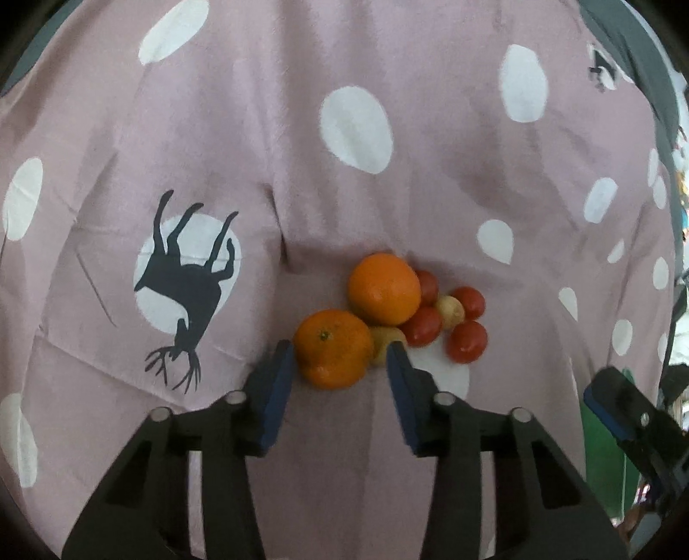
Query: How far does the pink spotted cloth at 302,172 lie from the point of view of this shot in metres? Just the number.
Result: 0.137
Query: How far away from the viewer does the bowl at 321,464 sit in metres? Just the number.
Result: not visible
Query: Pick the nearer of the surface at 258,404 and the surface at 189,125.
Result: surface at 258,404
